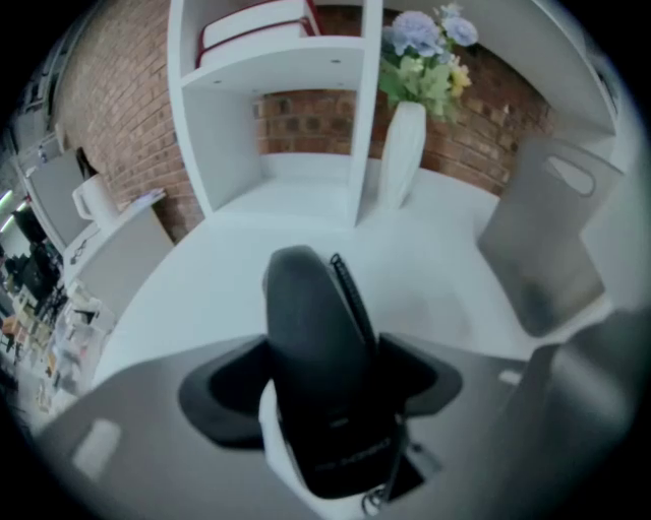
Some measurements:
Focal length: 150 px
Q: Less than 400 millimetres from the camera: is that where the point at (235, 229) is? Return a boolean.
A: true
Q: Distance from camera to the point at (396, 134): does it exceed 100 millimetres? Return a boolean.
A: true
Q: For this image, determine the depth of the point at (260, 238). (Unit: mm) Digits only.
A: 220
